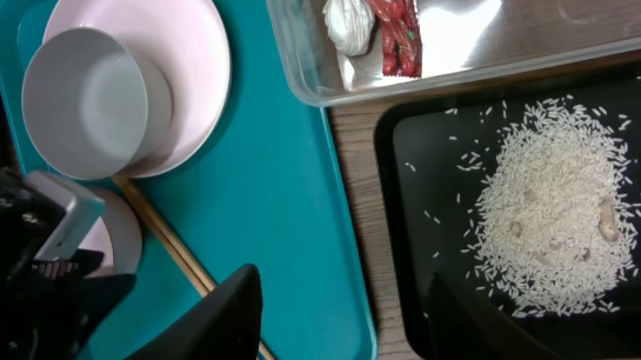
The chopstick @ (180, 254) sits 13.4 inches from the camera.
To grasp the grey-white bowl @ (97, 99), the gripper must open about 4.6 inches.
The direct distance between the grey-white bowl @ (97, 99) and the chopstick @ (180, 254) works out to 6.3 inches.
